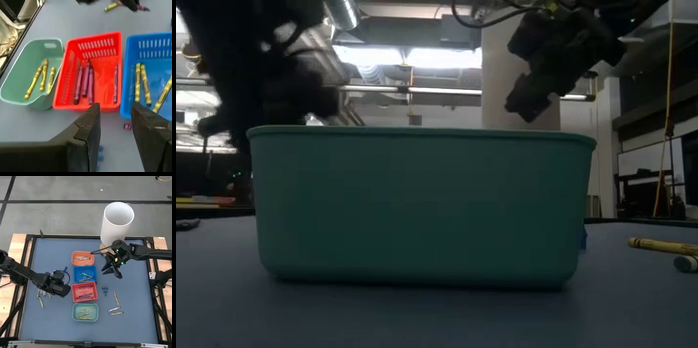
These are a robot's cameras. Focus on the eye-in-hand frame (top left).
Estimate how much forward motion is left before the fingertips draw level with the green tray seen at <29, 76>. ~253 mm
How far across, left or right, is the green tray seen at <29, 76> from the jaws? 178 mm to the left
